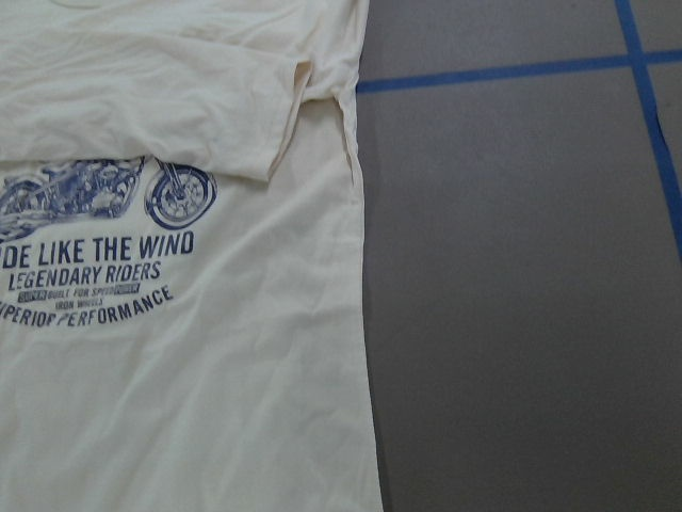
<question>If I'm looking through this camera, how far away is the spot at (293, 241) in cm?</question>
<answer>32.8</answer>
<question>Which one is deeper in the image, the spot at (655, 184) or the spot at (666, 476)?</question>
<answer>spot at (655, 184)</answer>
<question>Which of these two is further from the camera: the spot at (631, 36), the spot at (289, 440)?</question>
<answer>spot at (631, 36)</answer>
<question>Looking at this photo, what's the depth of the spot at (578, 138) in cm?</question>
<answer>32.5</answer>
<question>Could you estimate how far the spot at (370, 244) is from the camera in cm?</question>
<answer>32.1</answer>
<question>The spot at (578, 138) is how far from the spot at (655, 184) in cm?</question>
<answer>5.5</answer>
